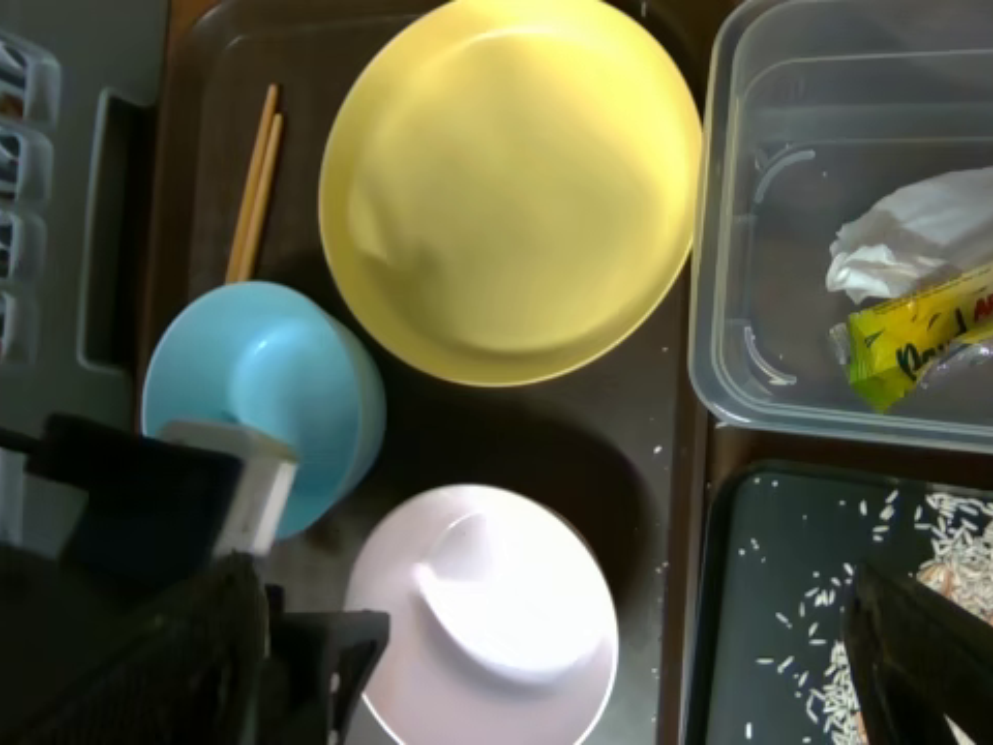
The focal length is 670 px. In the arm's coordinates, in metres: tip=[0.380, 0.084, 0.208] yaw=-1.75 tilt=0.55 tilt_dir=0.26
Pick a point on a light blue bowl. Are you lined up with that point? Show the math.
Light blue bowl: at (259, 365)
Going straight down, the gripper lands at: (670, 479)
Offset right in the picture ≈ -0.214 m
Offset up in the picture ≈ 0.055 m
Picture right, in the arm's axes = (cos(yaw), sin(yaw)) = (cos(-1.75), sin(-1.75)) = (-0.178, -0.984)
Picture up, in the arm's axes = (-sin(yaw), cos(yaw)) = (0.984, -0.178)
Move = offset right · picture right + offset up · picture up = -0.214 · (-0.178, -0.984) + 0.055 · (0.984, -0.178) = (0.092, 0.201) m
Goal = tip + move = (0.380, 0.084) + (0.092, 0.201) = (0.472, 0.285) m
Distance to move = √(0.092² + 0.201²) = 0.221 m
Lined up (within 0.02 m)? 0.221 ≥ 0.02, so no
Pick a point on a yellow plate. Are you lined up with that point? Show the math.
Yellow plate: at (514, 154)
Going straight down, the gripper lands at: (670, 479)
Offset right in the picture ≈ -0.073 m
Offset up in the picture ≈ 0.154 m
Picture right, in the arm's axes = (cos(yaw), sin(yaw)) = (cos(-1.75), sin(-1.75)) = (-0.178, -0.984)
Picture up, in the arm's axes = (-sin(yaw), cos(yaw)) = (0.984, -0.178)
Move = offset right · picture right + offset up · picture up = -0.073 · (-0.178, -0.984) + 0.154 · (0.984, -0.178) = (0.165, 0.044) m
Goal = tip + move = (0.380, 0.084) + (0.165, 0.044) = (0.545, 0.128) m
Distance to move = √(0.165² + 0.044²) = 0.171 m
Lined up (within 0.02 m)? 0.171 ≥ 0.02, so no
